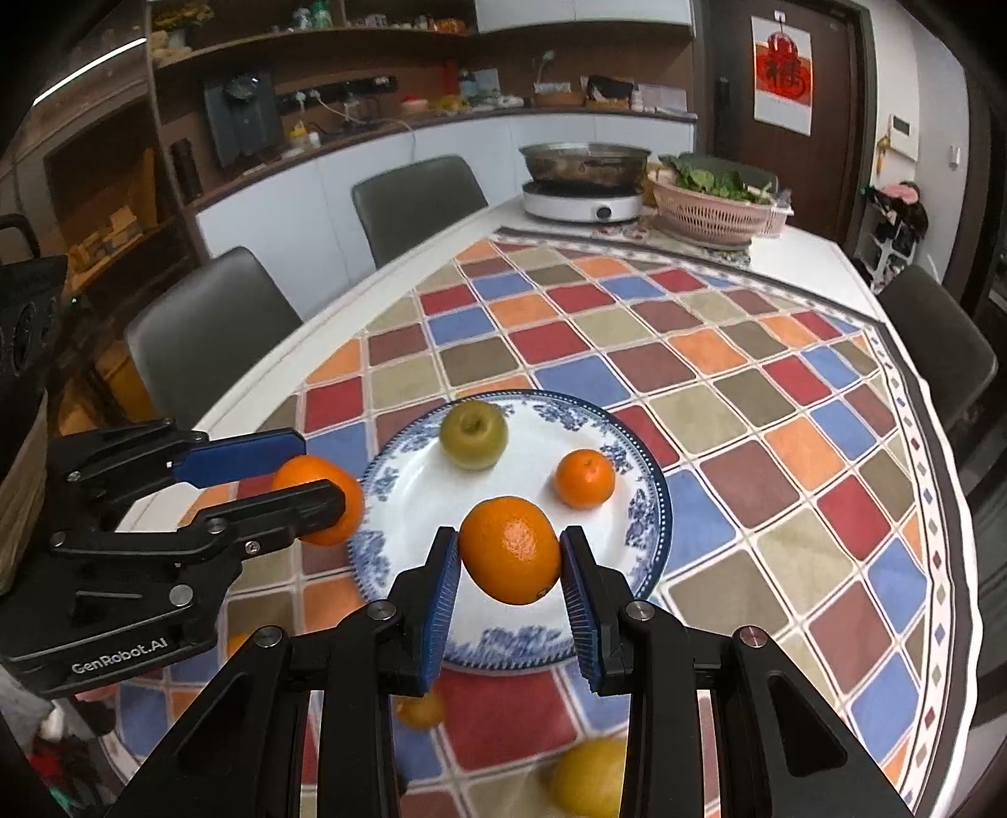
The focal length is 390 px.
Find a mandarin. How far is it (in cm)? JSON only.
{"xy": [508, 546], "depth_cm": 10.8}
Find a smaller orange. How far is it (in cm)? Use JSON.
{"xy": [585, 476], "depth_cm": 23.6}
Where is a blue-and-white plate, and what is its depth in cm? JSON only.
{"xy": [417, 493], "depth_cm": 27.2}
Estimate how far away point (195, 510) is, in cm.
27.7
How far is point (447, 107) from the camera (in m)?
1.362
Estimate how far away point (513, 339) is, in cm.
39.8
